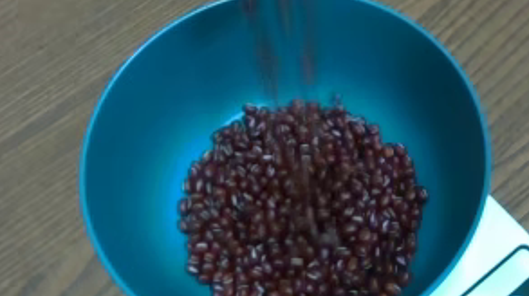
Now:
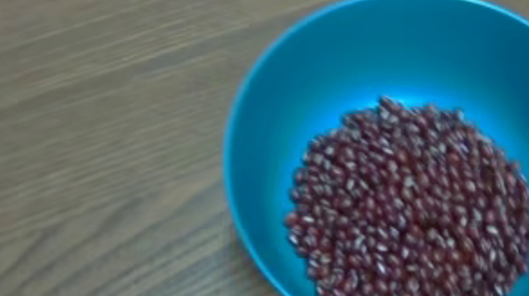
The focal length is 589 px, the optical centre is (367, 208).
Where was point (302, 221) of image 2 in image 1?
[197, 249]
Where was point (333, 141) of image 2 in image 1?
[208, 163]
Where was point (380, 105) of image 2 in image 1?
[245, 114]
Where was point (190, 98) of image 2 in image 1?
[65, 160]
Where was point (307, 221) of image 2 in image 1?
[202, 248]
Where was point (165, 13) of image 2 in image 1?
[18, 83]
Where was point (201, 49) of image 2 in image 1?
[64, 109]
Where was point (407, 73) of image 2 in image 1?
[261, 76]
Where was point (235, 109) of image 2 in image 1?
[83, 161]
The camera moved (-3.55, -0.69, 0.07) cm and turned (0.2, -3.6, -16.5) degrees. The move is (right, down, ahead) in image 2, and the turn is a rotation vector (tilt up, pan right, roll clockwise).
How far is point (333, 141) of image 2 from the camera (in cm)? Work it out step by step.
In image 1: (208, 163)
Lens distortion: small
Corrected for the turn = (208, 163) rotated by (-0.2, 3.6, 16.5) degrees = (265, 128)
Disparity in x = 265 - 333 = -68 px
Pixels from centre = 265 - 367 = -102 px
Depth = (focal length × move right - pixels from centre × move ahead) / disparity = (589 × (-3.55) - (-102) × 0.07) / (-68) = (-2090.95 - (-7.14)) / (-68) = -2083.81 / (-68) = 30.6 cm
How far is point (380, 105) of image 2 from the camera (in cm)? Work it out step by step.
In image 1: (245, 114)
Lens distortion: small
Corrected for the turn = (245, 114) rotated by (-0.2, 3.6, 16.5) degrees = (314, 92)
Disparity in x = 314 - 380 = -66 px
Pixels from centre = 314 - 367 = -53 px
Depth = (focal length × move right - pixels from centre × move ahead) / disparity = (589 × (-3.55) - (-53) × 0.07) / (-66) = (-2090.95 - (-3.71)) / (-66) = -2087.24 / (-66) = 31.6 cm
